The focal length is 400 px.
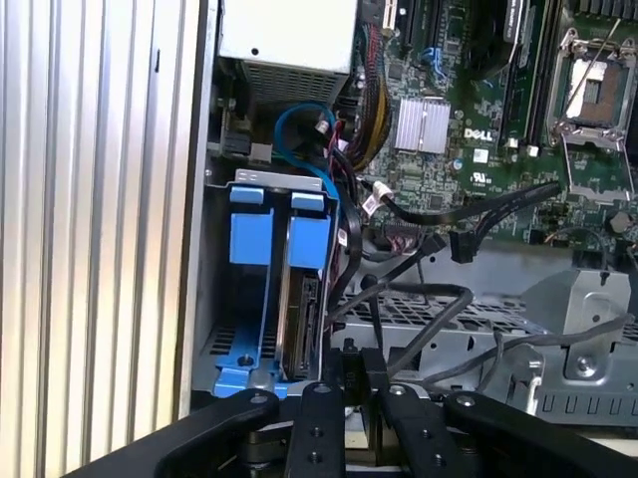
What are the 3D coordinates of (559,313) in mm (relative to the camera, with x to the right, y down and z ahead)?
(182, 53, 296)

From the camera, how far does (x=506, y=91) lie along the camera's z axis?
1.120 ft

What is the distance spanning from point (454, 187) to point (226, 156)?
217 mm

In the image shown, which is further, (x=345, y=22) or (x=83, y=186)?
(x=83, y=186)

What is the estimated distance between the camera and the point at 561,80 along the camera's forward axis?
0.345m

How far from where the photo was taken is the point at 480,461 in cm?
9.8

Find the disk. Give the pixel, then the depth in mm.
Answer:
(299, 318), 217 mm

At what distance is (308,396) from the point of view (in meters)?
0.112

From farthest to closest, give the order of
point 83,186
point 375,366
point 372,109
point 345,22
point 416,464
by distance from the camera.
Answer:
point 83,186
point 372,109
point 345,22
point 375,366
point 416,464

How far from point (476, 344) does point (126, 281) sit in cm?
29.5

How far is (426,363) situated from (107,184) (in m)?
0.299

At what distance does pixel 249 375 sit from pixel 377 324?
9.4 centimetres

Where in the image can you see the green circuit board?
[469,138]

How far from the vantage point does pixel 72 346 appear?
35.1 cm

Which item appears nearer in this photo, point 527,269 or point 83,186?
point 83,186

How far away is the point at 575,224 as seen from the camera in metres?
0.368

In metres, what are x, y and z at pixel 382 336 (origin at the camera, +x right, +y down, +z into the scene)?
(0.044, 0.065, 0.276)

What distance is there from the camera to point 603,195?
333mm

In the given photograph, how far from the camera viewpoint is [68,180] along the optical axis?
13.06 inches
